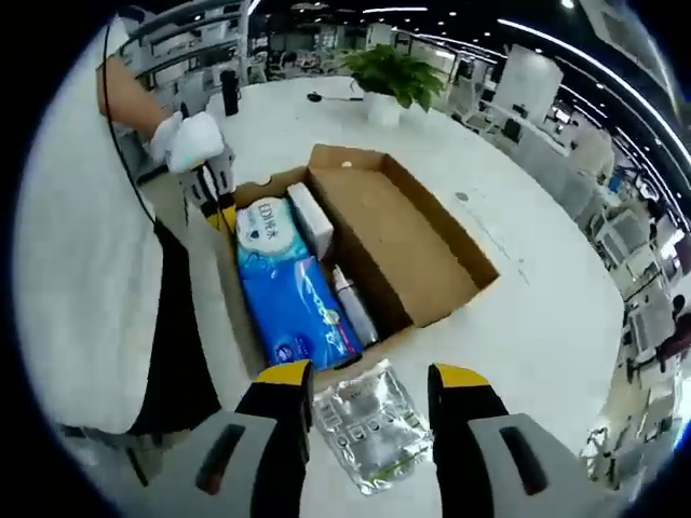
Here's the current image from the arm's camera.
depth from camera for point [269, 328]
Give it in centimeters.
21.9 centimeters.
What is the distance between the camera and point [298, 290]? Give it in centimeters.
24.9 centimeters.
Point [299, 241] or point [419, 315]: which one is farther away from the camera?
Point [299, 241].
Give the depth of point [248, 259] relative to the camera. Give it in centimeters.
26.9 centimeters.
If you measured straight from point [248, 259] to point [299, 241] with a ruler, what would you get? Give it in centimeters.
7.3 centimeters.
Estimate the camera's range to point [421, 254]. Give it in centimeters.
29.8 centimeters.
